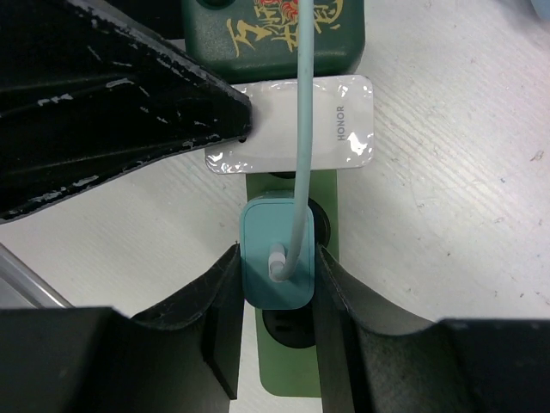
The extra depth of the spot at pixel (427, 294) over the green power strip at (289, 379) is 2.8 cm.
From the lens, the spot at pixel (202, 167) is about 20.8 cm away.
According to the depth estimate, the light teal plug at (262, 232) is 12.4 cm from the camera.
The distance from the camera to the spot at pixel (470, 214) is 18.5 cm.
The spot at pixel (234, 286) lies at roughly 9.6 cm from the camera.
